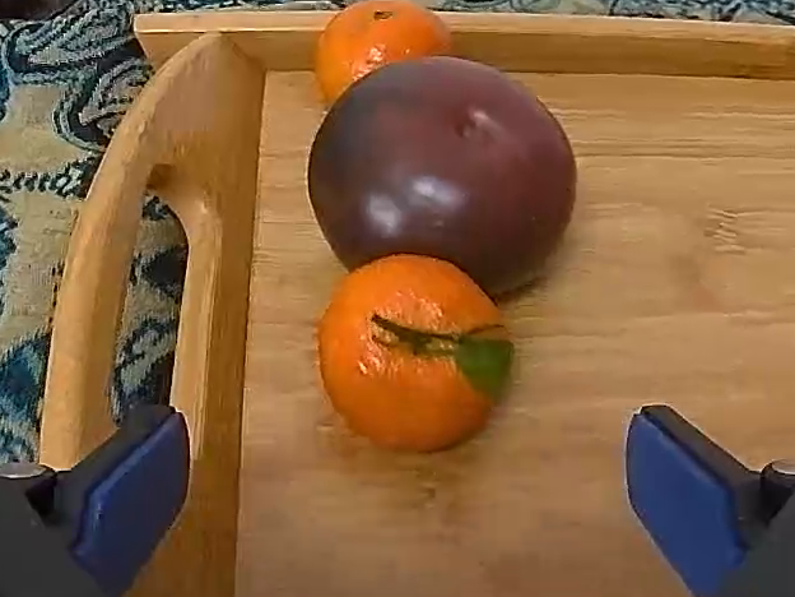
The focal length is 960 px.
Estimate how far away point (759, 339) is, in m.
0.233
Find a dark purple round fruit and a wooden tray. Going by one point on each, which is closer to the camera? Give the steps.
Dark purple round fruit: pixel (442, 161), depth ≈ 21.5 cm
Wooden tray: pixel (782, 264), depth ≈ 25.4 cm
Depths: 21.5 < 25.4
Closer: dark purple round fruit
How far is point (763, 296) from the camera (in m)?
0.244
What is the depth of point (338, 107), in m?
0.228
